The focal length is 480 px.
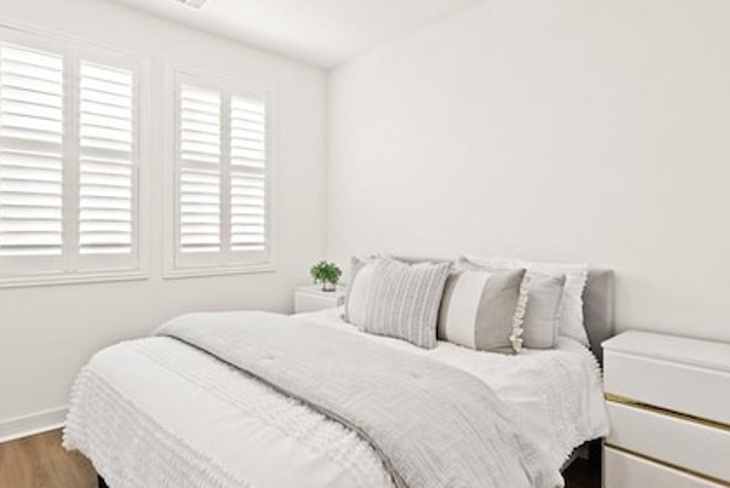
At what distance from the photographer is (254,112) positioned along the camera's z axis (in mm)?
3780

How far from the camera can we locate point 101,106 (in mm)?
2879

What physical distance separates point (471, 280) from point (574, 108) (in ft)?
3.80

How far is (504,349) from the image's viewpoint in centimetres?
230

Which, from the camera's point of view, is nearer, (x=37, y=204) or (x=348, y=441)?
(x=348, y=441)

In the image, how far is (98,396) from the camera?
6.27 ft

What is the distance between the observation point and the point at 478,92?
3179 mm

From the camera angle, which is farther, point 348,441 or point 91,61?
point 91,61

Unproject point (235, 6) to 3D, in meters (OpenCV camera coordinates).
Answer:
(-0.86, -1.56, 3.03)

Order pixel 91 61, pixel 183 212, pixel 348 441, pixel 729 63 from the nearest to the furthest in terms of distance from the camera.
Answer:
pixel 348 441 → pixel 729 63 → pixel 91 61 → pixel 183 212

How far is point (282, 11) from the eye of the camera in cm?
313

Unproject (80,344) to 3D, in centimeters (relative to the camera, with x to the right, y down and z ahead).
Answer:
(-179, 63, 287)

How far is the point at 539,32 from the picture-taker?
288 cm

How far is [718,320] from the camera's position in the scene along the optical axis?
2.33m

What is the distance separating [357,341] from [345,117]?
8.42ft

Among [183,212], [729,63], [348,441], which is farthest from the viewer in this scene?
[183,212]

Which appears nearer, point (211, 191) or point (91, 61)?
point (91, 61)

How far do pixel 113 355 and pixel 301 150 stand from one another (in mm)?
2536

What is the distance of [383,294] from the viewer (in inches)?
102

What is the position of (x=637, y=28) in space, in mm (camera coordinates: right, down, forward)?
(1336, -1080, 2526)

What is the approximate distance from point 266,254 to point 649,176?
2.64 meters

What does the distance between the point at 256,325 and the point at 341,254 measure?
2019 mm

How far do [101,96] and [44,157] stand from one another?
1.75 ft
